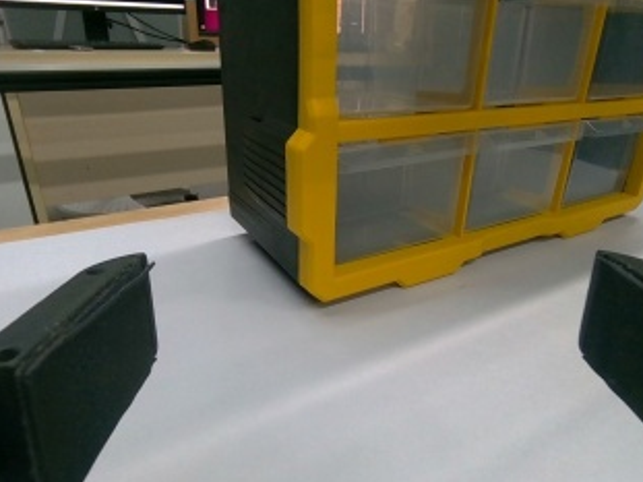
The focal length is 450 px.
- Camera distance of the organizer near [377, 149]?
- From the look of it, the organizer near [377, 149] is 10.5 inches from the camera.
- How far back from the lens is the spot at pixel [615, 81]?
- Relative to the camera, the spot at pixel [615, 81] sits at a depth of 15.0 inches.
